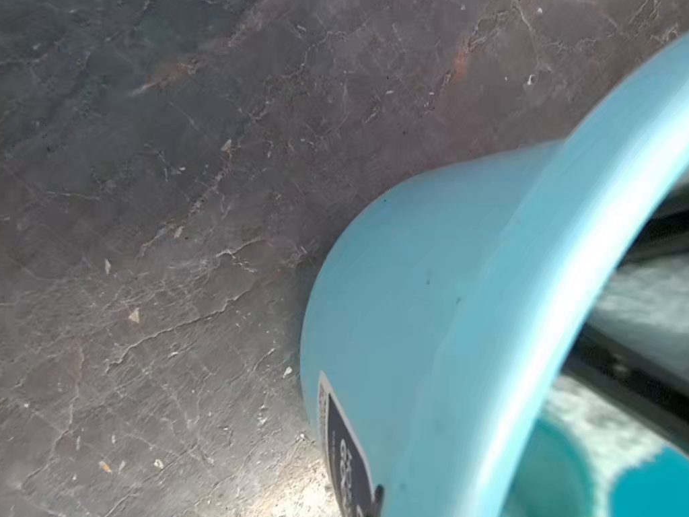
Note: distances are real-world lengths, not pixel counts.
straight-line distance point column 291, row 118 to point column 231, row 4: 5.8 cm
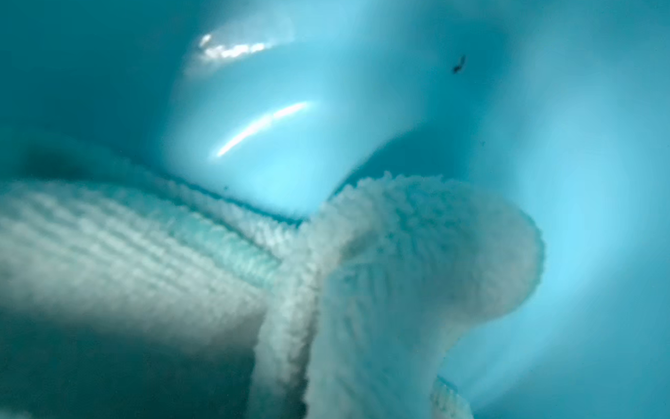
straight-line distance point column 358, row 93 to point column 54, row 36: 5.2 cm
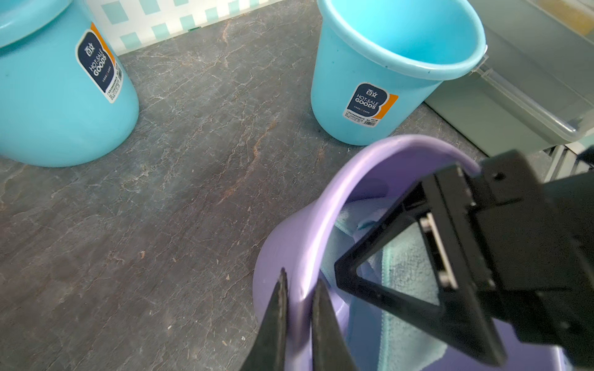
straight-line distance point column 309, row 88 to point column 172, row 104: 25.7 cm
